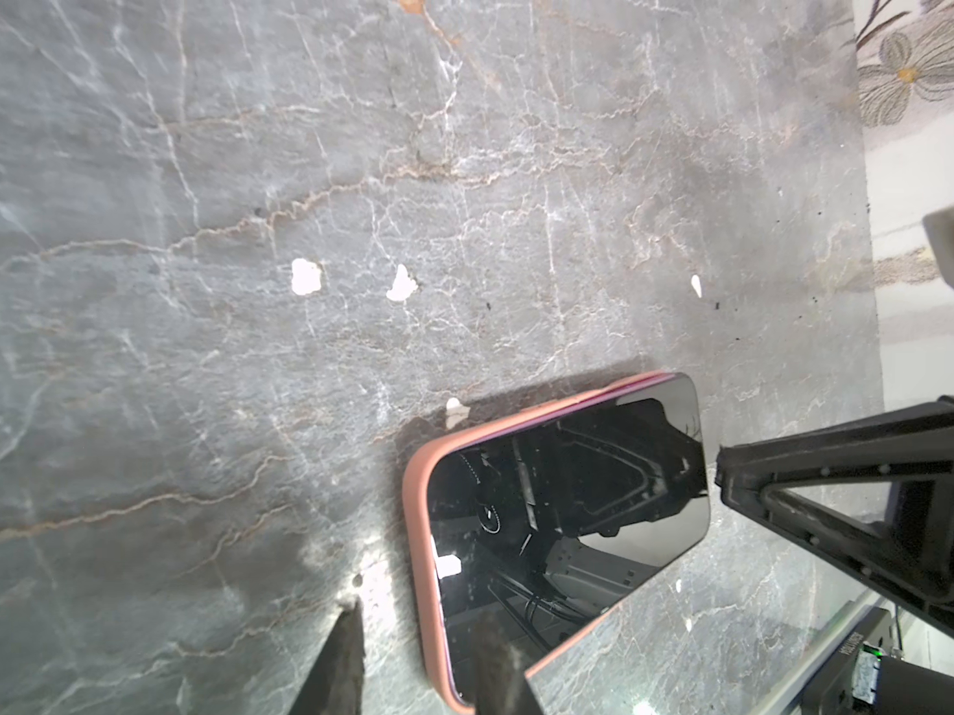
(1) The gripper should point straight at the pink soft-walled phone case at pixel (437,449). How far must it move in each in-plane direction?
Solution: Right 0.6 centimeters / up 1.7 centimeters
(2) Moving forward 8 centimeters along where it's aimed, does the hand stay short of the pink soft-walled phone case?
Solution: No
